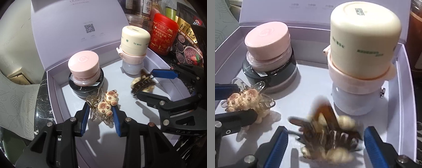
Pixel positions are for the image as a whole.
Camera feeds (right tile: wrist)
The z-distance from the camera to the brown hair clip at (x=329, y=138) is 4.4 inches.
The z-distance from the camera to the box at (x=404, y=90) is 4.8 inches.
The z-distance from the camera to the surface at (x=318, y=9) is 6.2 inches.
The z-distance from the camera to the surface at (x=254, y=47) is 5.5 inches.
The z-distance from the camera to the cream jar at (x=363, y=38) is 3.4 inches.
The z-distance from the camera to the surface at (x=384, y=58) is 3.8 inches.
